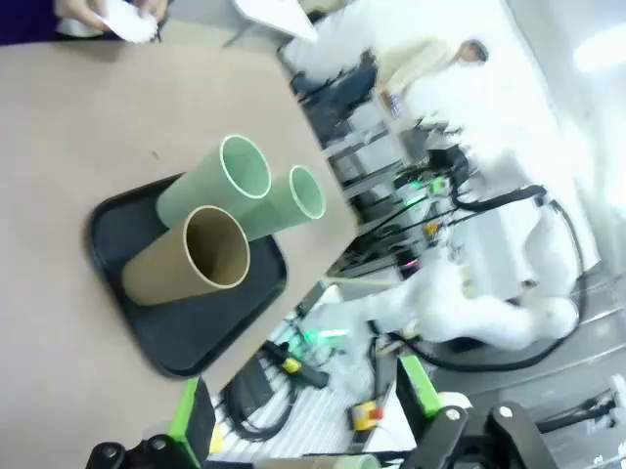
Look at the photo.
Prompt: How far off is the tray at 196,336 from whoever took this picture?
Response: Approximately 46.8cm.

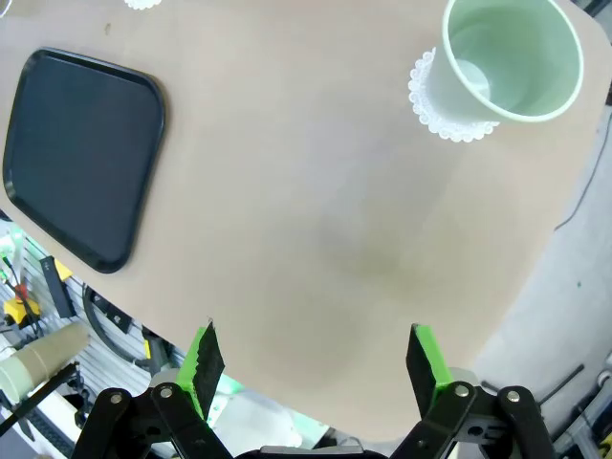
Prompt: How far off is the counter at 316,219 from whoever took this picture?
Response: Approximately 34.7cm.

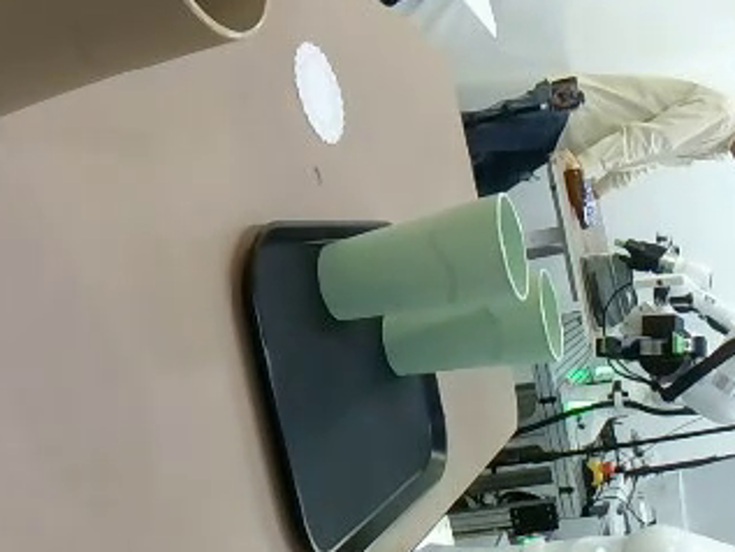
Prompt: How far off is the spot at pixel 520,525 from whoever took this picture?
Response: Approximately 267.1cm.

